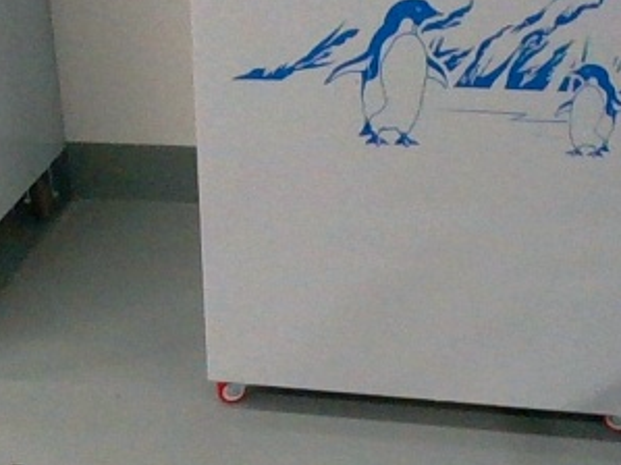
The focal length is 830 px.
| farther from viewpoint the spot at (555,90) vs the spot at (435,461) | the spot at (435,461) |
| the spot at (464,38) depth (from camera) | 70.0 cm |
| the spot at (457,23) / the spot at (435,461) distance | 44.0 cm |
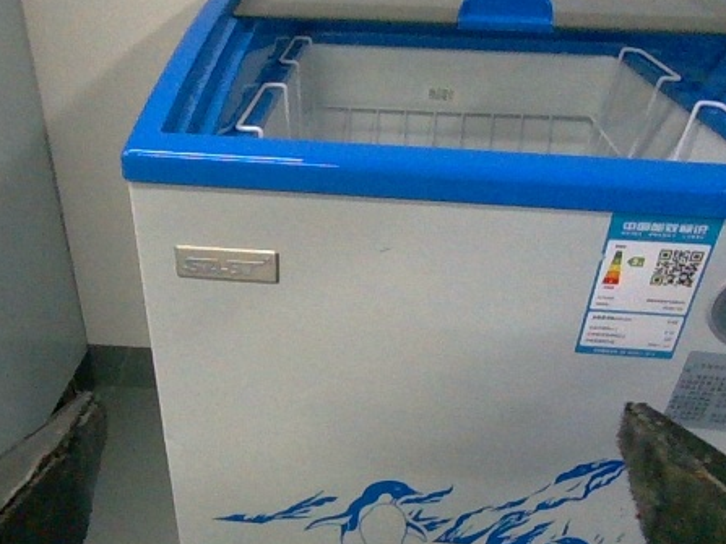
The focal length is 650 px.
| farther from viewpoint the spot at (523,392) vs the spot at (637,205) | the spot at (523,392) |
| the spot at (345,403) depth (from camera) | 48.6 cm |
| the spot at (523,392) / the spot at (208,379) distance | 23.1 cm |
